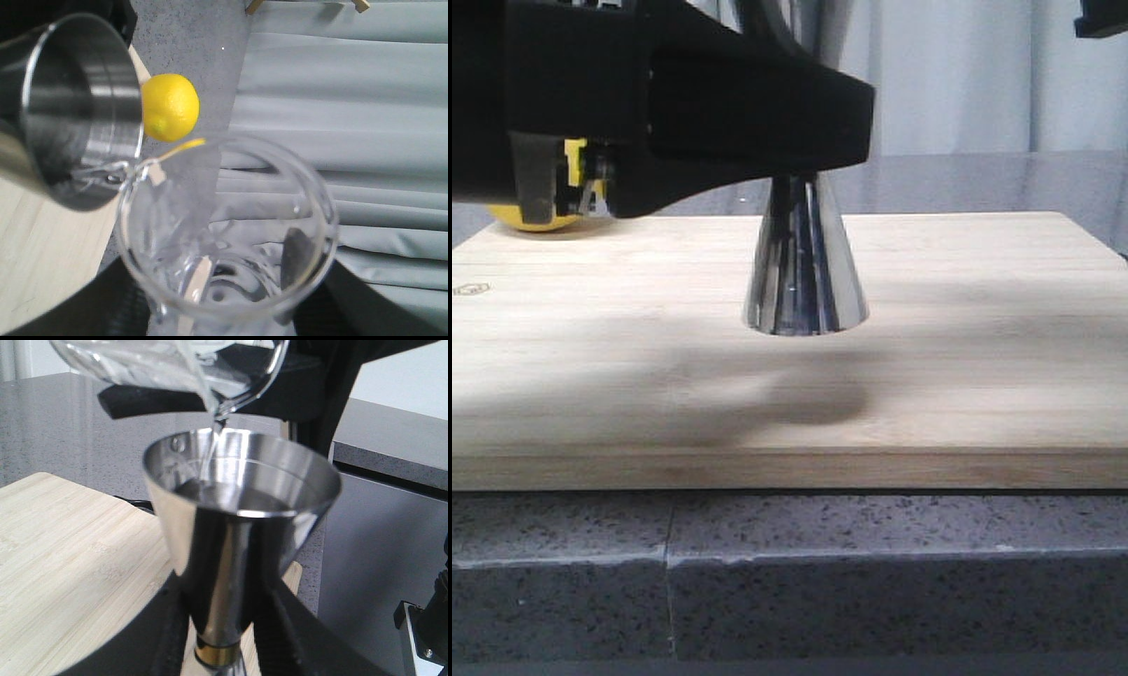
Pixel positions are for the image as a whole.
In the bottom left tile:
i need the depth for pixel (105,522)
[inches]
11.9
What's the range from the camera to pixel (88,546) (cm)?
27.3
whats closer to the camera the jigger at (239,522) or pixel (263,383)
jigger at (239,522)
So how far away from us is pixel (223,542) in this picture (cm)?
6.5
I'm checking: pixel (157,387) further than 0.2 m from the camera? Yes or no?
No
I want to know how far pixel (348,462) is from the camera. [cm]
68.6
